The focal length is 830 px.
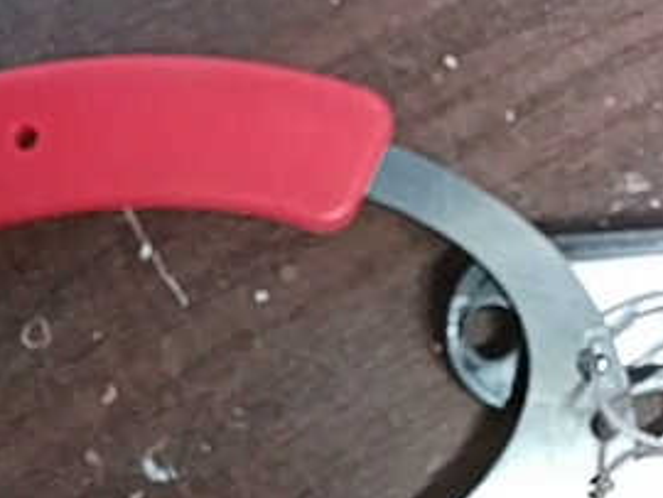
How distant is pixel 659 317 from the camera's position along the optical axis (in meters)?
0.10

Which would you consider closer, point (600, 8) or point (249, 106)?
point (249, 106)

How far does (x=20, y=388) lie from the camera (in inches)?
3.76

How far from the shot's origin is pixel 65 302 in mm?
98

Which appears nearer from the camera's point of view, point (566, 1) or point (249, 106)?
point (249, 106)

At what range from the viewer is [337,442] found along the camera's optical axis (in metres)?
0.10

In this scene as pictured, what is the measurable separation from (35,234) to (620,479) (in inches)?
3.15

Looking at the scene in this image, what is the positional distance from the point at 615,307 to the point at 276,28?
0.06 m

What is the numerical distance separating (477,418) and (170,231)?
4.4 cm

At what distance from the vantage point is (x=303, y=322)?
10.0 centimetres

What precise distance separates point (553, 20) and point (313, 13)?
33 mm

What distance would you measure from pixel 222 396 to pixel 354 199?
2.8cm

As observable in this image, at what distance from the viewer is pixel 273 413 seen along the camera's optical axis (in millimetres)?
98

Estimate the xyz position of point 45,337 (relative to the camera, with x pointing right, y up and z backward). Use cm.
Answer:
(-3.5, -1.0, -9.7)

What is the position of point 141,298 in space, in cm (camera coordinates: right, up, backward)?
(-2.3, -0.6, -9.9)

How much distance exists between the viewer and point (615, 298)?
4.01 inches

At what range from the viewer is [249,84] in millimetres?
91

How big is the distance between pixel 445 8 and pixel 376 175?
0.03 m

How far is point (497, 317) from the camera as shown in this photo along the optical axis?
0.334 feet

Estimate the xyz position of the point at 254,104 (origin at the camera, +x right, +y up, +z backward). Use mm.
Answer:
(-9, 16, -91)
